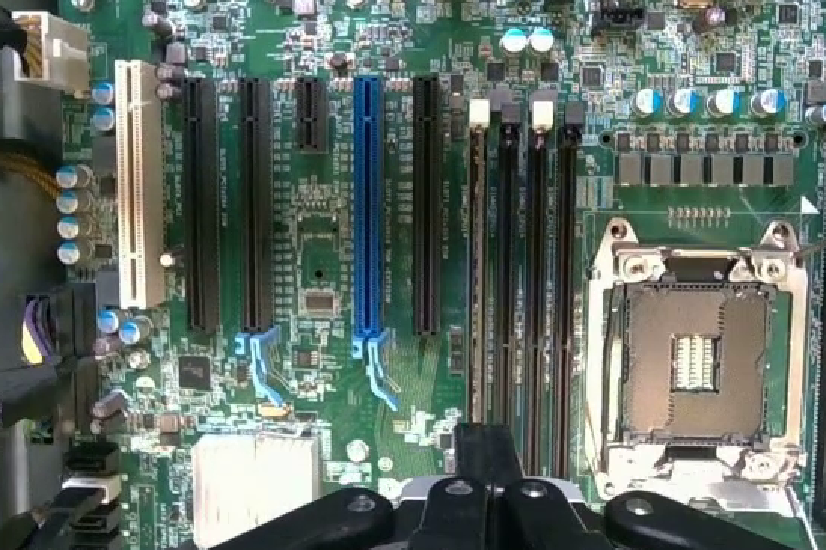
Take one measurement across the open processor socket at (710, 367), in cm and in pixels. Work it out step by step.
True size ≈ 7.8 cm
Edges: (586, 366), (805, 368)
Size in the image = √((805 - 586)² + (368 - 366)²) = 219 px
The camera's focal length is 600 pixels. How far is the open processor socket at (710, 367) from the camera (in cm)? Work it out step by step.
Depth = focal length · true size / size in the image = 600 · 7.8 / 219 = 21.4 cm
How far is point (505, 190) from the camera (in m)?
0.210
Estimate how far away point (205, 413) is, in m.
0.223
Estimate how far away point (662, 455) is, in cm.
21.2
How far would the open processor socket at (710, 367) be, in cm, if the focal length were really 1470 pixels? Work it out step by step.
Depth = focal length · true size / size in the image = 1470 · 7.8 / 219 = 52.4 cm
